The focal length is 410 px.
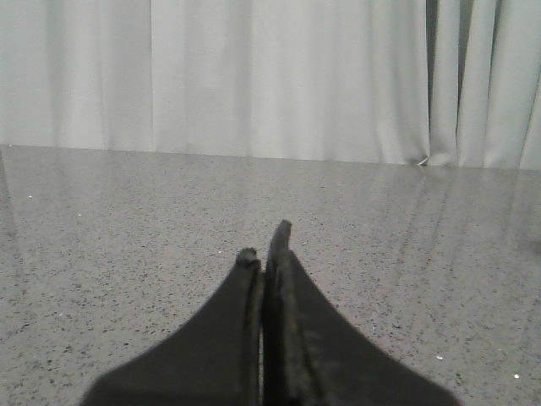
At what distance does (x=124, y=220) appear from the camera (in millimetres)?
461

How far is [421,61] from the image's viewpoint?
2.400ft

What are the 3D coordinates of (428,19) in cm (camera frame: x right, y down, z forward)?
(27.4, -28.5, 72.6)

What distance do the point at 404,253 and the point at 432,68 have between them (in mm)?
460

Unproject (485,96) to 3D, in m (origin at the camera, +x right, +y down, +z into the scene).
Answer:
(0.396, -0.163, 0.772)

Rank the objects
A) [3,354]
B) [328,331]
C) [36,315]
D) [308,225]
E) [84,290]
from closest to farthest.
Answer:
[328,331] < [3,354] < [36,315] < [84,290] < [308,225]

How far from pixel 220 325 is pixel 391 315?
0.848 ft

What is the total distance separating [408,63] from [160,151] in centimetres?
48.3

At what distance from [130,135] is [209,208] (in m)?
0.350

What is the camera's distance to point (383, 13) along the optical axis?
0.720m

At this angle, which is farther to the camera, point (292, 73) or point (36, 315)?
point (292, 73)

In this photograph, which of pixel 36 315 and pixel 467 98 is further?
pixel 467 98

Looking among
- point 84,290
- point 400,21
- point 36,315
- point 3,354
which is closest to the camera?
point 3,354

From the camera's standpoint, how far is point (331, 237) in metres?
0.440

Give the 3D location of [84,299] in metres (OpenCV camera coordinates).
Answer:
(-0.138, 0.085, 0.308)

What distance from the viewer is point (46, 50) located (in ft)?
2.400

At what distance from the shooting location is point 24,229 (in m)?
0.426

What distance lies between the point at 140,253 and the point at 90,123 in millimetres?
476

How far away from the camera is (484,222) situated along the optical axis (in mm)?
509

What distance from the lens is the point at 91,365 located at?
0.243m

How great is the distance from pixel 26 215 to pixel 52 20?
0.419 metres

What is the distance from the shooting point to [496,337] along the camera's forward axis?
288 mm

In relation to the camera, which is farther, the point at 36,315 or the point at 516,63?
the point at 516,63
